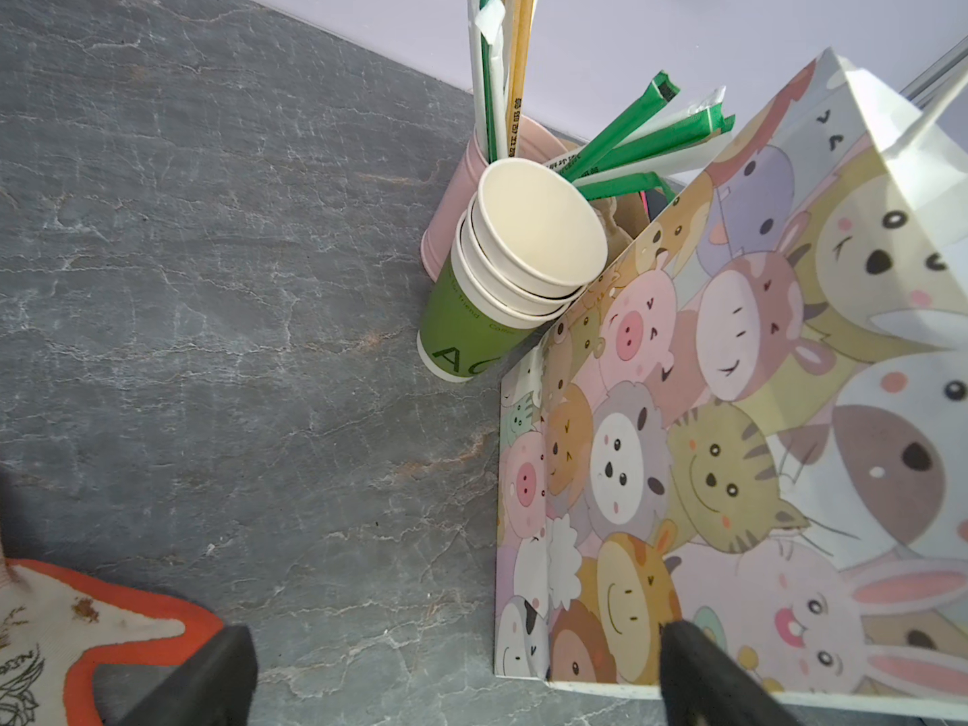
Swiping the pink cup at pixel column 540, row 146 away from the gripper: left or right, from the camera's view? right
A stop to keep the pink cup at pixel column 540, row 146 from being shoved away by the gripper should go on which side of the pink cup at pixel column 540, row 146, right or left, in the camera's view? right
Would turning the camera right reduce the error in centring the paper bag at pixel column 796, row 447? yes
